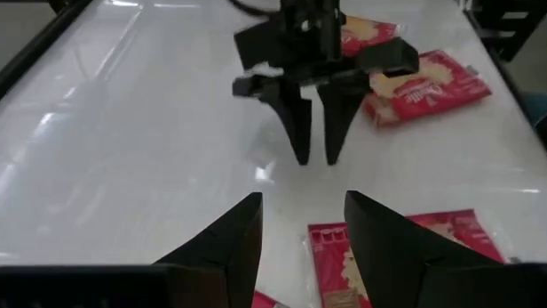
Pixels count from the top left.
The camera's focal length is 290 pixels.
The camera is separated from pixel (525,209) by 11.3 inches.
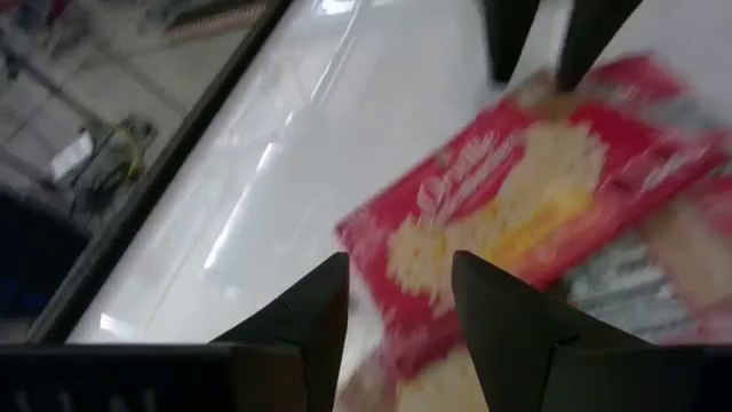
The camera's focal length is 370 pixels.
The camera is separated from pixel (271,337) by 2.4 inches.
